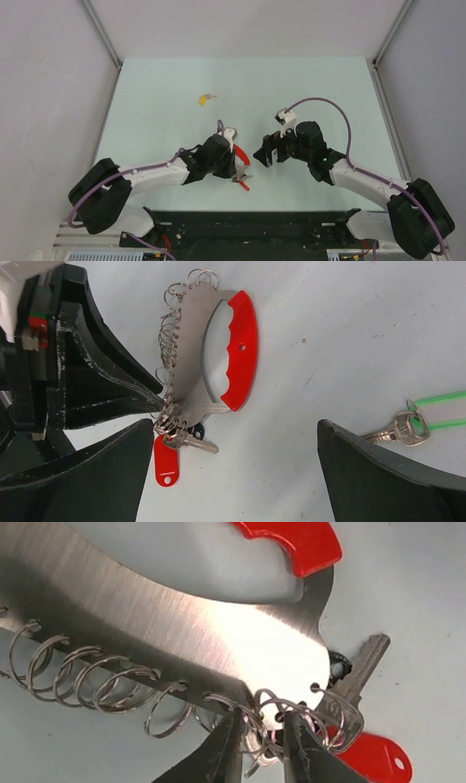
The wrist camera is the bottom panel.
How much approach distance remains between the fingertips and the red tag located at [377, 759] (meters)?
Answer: 0.013
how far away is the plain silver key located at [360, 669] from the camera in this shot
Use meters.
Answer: 0.188
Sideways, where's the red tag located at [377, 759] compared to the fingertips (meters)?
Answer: right by 0.049
